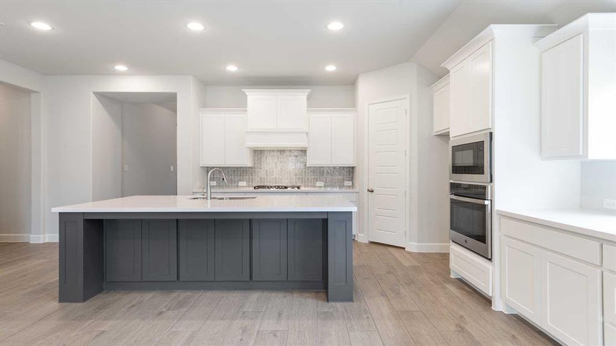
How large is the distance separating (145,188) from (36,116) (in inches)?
88.6

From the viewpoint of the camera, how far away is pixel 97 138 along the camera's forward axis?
17.6 ft

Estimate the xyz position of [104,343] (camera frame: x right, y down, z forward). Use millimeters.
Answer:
(-1378, 1154, 2162)

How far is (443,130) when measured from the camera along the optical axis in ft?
13.9

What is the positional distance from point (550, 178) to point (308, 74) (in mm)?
3719

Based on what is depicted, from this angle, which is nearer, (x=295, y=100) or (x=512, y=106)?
(x=512, y=106)

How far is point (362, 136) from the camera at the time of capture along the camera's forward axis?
527cm

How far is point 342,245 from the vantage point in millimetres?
2820

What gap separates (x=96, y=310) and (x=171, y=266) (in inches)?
26.0

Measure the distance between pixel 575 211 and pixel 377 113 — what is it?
3.02 m

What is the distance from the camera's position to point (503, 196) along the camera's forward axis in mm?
2639

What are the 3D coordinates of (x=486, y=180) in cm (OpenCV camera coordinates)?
(150, 7, 268)

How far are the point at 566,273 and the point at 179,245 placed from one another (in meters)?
3.05

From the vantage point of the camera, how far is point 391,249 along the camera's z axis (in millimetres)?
4742

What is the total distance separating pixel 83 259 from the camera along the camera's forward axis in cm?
281

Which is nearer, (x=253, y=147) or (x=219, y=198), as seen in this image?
(x=219, y=198)

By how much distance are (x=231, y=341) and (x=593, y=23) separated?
3.21m

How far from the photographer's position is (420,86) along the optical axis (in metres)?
4.60

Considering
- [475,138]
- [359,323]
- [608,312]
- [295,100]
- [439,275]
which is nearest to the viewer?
[608,312]

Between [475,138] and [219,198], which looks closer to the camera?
[475,138]

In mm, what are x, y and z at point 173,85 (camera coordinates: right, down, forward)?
(-2230, -1460, 5301)

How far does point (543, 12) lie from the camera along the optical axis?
9.05 ft

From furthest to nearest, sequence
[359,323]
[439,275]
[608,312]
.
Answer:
[439,275] → [359,323] → [608,312]
